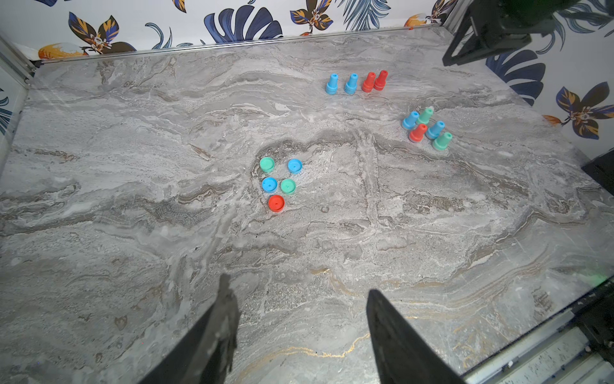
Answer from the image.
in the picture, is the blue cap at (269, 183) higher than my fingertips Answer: Yes.
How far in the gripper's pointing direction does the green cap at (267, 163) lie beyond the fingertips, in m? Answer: 0.298m.
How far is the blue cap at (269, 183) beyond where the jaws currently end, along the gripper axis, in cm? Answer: 26.5cm ahead.
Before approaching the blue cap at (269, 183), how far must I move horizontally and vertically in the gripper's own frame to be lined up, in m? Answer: You'd move 0.056m left and 0.082m down.
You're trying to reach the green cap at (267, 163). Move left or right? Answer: That's left.
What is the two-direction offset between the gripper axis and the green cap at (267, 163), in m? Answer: Move 0.063m left and 0.061m down.
